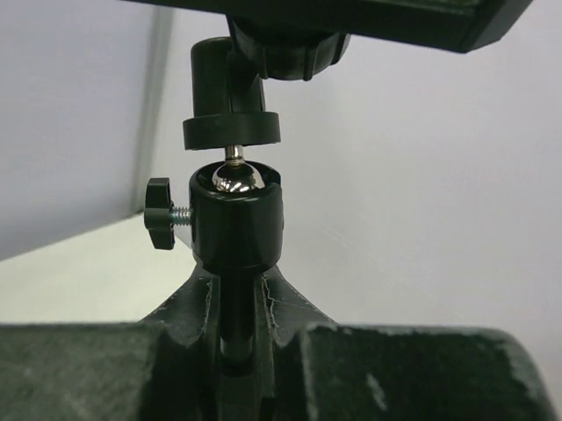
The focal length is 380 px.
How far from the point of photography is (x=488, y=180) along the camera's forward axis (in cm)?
49.1

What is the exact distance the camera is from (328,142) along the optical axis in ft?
1.95

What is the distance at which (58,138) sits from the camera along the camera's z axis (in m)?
0.66

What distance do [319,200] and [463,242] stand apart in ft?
0.71

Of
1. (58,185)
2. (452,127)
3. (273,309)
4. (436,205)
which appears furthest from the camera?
(58,185)

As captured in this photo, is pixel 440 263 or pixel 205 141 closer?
pixel 205 141

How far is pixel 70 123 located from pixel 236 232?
2.305 ft

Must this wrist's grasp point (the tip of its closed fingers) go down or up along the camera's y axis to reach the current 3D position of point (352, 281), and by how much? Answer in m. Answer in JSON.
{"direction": "down", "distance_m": 0.100}

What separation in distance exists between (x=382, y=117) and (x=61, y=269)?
614mm

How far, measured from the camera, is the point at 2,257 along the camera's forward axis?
0.69 meters

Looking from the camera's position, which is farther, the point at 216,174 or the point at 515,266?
the point at 515,266

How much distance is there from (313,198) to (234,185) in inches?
21.28

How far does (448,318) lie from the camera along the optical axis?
56.3 centimetres

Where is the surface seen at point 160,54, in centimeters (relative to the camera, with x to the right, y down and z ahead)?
(-23.7, -30.6, 72.3)

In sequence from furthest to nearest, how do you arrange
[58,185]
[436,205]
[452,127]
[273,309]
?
1. [58,185]
2. [436,205]
3. [452,127]
4. [273,309]

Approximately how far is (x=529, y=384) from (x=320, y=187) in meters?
0.59

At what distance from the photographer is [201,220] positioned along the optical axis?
0.10 meters

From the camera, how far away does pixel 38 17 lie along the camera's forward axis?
0.54m

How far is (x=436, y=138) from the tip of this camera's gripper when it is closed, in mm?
435

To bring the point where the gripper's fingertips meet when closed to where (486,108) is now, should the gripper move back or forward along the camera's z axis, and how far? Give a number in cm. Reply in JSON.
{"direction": "forward", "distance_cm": 32.4}

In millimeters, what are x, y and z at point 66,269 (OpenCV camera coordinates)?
(-404, 112, 675)

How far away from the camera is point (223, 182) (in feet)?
0.33

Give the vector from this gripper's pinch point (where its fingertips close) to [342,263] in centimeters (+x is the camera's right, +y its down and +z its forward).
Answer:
(11.6, 7.0, 48.9)

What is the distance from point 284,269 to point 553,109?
17.92 inches

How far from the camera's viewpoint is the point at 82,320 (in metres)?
0.60

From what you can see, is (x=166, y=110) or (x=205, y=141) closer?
(x=205, y=141)

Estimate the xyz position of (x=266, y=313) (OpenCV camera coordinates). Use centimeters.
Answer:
(-0.3, 2.3, 8.3)
